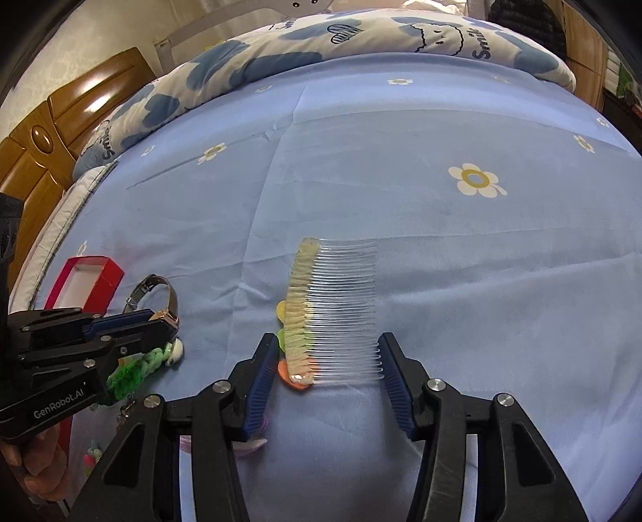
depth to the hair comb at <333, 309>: 0.14 meters
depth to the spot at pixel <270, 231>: 0.18 meters
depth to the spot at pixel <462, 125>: 0.22 meters
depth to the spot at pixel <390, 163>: 0.20 meters
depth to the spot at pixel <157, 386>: 0.13 meters
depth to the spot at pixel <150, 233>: 0.23 meters
